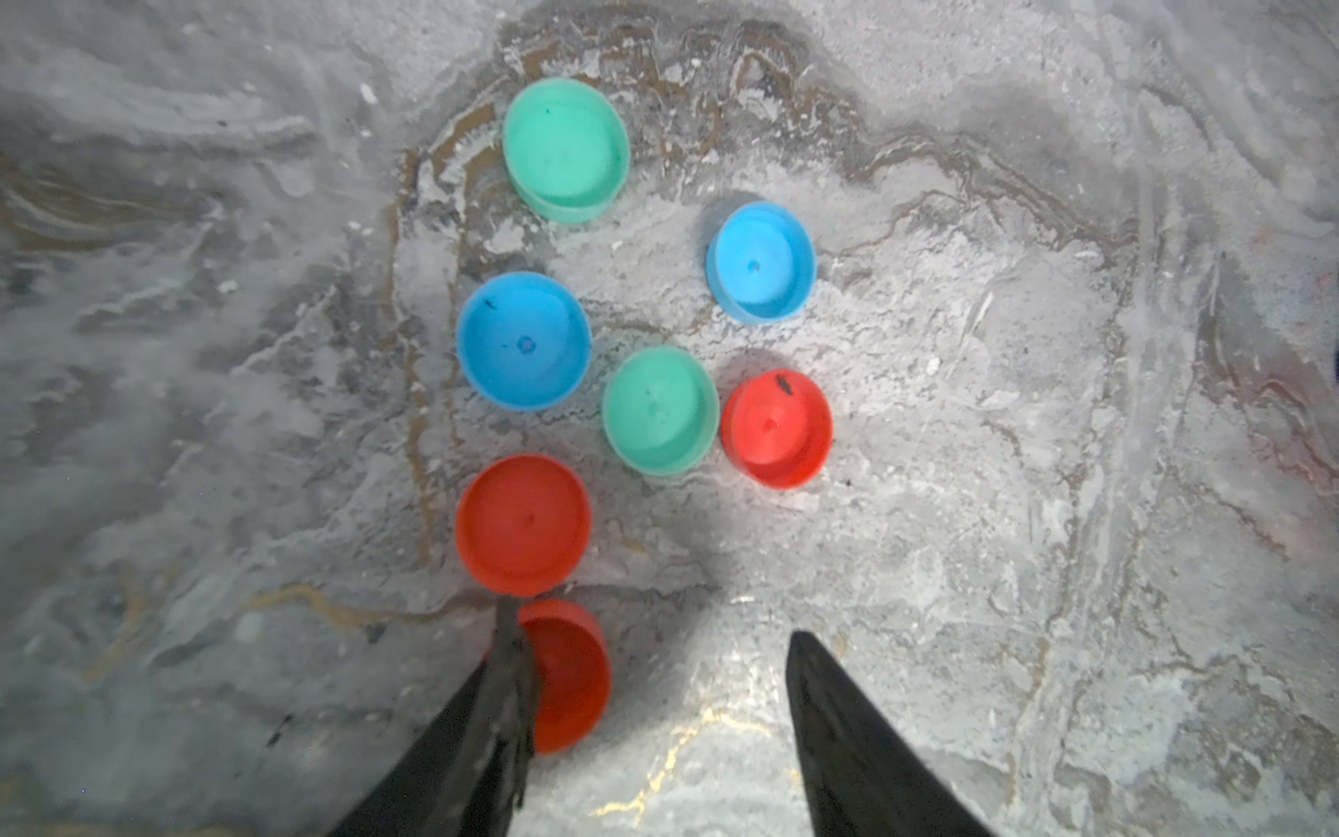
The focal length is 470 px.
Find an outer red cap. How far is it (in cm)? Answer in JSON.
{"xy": [778, 413], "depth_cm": 11.4}
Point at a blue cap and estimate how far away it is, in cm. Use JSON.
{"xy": [760, 257], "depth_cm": 11.6}
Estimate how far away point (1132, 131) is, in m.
0.157
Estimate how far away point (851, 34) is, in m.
0.128
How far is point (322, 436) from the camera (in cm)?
9.1
